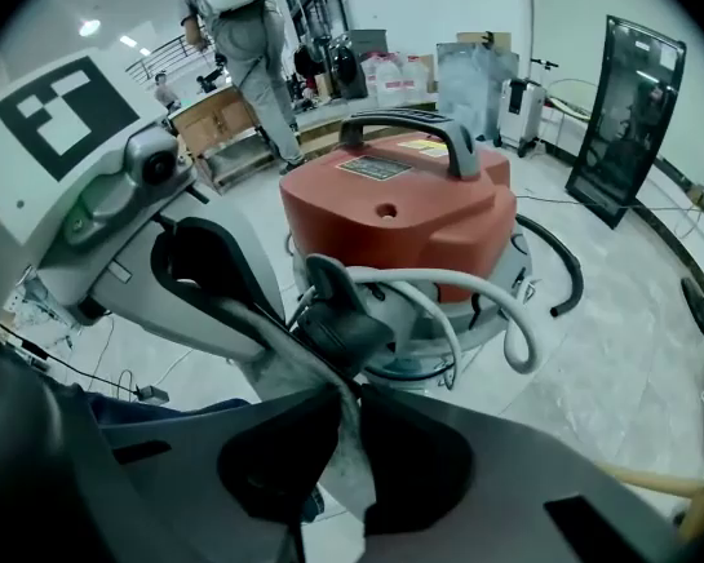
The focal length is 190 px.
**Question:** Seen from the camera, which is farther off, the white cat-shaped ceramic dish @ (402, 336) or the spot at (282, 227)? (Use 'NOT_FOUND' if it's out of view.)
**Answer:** NOT_FOUND

**Question:** Can you see the vacuum cleaner? (yes/no)
**Answer:** yes

